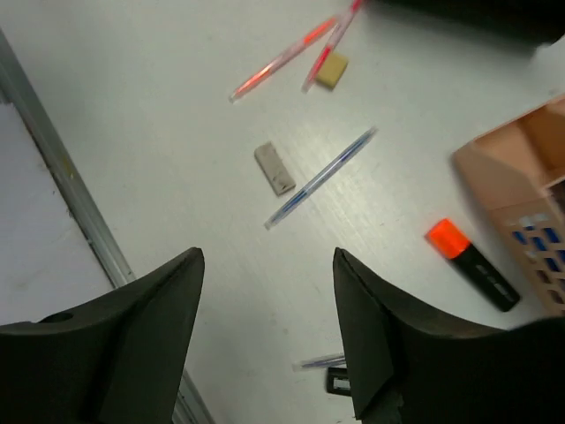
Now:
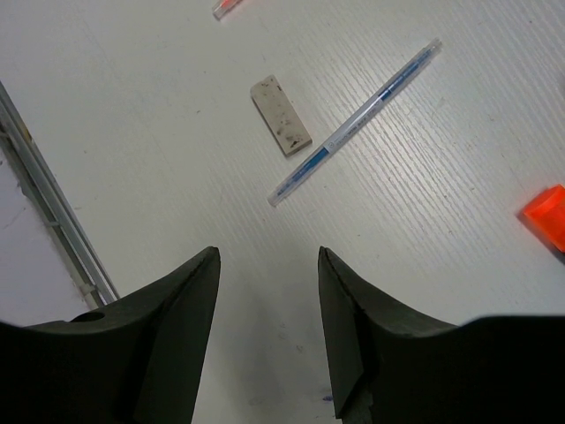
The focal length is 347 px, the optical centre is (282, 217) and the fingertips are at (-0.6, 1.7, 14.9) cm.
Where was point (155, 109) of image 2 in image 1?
[184, 160]
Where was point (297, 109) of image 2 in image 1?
[285, 164]
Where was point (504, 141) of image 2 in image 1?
[415, 191]
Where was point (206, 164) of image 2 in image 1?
[220, 199]
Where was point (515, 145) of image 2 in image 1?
[421, 194]
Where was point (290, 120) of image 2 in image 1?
[281, 171]
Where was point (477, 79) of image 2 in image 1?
[398, 152]
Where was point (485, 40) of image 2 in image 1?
[403, 129]
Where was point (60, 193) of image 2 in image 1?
[96, 217]
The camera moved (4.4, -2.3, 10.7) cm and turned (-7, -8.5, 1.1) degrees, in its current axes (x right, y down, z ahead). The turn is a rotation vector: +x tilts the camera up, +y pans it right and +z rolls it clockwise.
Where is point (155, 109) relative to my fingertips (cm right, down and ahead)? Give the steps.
Match in image 1: (184, 160)
Lens distortion: small
Corrected for the turn = (184, 160) rotated by (7, 8.5, -1.1) degrees = (234, 119)
Parallax in x = 234 - 155 = 79 px
Pixels from centre = 234 - 282 = -48 px
Depth = (focal length * move right - pixels from centre * move ahead) / parallax = (347 * 4.4 - (-48) * 10.7) / 79 = (1526.8 - (-513.6)) / 79 = 2040.4 / 79 = 25.8 cm
Right of the camera = (x - centre x) * depth / focal length = (155 - 282) * 25.8 / 347 = -9.4 cm
Down from the camera = (y - centre y) * depth / focal length = (109 - 217) * 25.8 / 347 = -8.0 cm
Offset = (right, down, depth) - fingertips = (-9.4, -8.0, 25.8) - (-0.6, 1.7, 14.9) = (-8.8, -9.7, 10.9) cm
Between the fingers? no
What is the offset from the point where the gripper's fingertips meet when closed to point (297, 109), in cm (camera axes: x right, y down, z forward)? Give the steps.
Match in image 1: (285, 164)
Lens distortion: small
Corrected for the turn = (285, 164) rotated by (7, 8.5, -1.1) degrees = (336, 118)
Parallax in x = 336 - 297 = 39 px
Pixels from centre = 336 - 282 = 54 px
Depth = (focal length * move right - pixels from centre * move ahead) / parallax = (347 * 4.4 - 54 * 10.7) / 39 = (1526.8 - 577.8) / 39 = 949 / 39 = 24.3 cm
Right of the camera = (x - centre x) * depth / focal length = (297 - 282) * 24.3 / 347 = 1.1 cm
Down from the camera = (y - centre y) * depth / focal length = (109 - 217) * 24.3 / 347 = -7.6 cm
Offset = (right, down, depth) - fingertips = (1.1, -7.6, 24.3) - (-0.6, 1.7, 14.9) = (1.7, -9.3, 9.4) cm
Between the fingers? no
